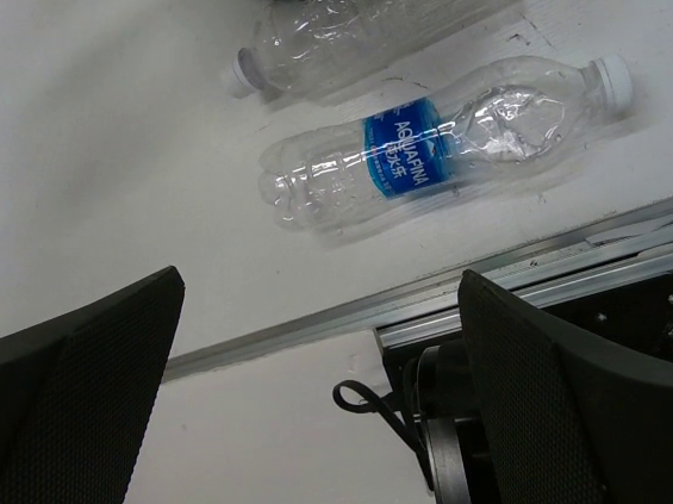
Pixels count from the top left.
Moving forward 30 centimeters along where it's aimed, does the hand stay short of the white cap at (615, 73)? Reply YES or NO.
NO

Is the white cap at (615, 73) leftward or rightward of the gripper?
Right

